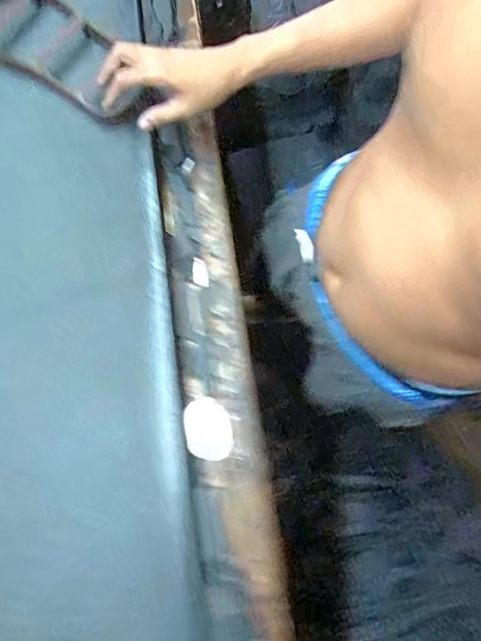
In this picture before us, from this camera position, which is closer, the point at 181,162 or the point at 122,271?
the point at 122,271

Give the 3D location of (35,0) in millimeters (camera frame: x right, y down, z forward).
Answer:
(-272, -427, 559)

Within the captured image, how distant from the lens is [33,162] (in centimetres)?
58.1

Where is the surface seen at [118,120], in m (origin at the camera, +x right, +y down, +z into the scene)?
(-0.155, -0.255, 0.556)

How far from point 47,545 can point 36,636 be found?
0.080m

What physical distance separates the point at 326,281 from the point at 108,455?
30.2 cm

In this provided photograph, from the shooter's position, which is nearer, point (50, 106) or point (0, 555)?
point (0, 555)

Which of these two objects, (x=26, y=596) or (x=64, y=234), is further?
(x=64, y=234)

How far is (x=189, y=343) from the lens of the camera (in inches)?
23.52

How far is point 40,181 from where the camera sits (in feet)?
1.902

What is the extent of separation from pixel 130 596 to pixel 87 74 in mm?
612

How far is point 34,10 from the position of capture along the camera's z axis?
0.563 m

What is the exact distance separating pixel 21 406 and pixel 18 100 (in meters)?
0.395

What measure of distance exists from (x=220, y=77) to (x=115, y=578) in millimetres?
537

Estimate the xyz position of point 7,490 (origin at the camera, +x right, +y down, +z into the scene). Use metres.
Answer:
(-0.257, 0.184, 0.515)

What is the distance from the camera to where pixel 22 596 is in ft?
1.604

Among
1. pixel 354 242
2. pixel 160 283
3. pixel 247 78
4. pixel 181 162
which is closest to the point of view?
pixel 354 242

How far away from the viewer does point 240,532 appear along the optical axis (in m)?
0.546

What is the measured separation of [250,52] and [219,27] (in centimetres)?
109.6

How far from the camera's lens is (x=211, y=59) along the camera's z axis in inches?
18.54

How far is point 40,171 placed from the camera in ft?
1.904

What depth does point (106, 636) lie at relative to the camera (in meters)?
0.491

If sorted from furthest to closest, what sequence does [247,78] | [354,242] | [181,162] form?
[181,162]
[247,78]
[354,242]
